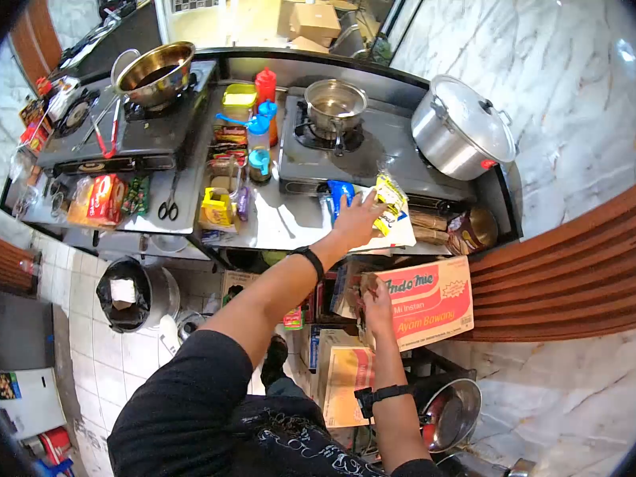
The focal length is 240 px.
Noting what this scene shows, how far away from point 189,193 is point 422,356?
131.9cm

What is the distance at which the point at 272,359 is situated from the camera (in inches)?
45.44

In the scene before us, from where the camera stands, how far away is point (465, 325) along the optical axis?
2.034ft

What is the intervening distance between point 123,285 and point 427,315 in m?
1.078

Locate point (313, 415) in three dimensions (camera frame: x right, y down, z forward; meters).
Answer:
(-0.016, 0.483, 0.539)

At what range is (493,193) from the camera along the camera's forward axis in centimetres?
69.2

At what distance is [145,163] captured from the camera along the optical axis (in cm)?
50.4

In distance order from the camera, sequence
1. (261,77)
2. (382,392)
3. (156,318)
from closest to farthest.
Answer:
(382,392), (261,77), (156,318)

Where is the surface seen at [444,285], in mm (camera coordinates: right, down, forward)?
(377, 142, 649)

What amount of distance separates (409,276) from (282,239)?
1.236ft

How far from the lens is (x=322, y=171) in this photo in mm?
664

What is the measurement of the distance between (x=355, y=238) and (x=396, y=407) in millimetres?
360

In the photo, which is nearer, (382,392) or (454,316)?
(382,392)

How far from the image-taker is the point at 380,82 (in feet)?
2.722

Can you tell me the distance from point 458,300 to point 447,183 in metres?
0.402

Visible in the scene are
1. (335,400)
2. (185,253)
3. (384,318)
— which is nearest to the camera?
(384,318)

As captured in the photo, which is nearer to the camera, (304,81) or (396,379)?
(396,379)

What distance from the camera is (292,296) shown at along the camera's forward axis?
36.3 cm

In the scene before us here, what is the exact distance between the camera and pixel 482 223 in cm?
73.6

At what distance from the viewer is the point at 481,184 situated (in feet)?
2.377

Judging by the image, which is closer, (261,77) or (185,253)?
(261,77)

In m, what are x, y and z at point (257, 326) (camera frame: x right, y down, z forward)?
(-0.078, 0.112, 0.290)

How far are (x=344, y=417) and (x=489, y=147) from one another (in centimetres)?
99.5
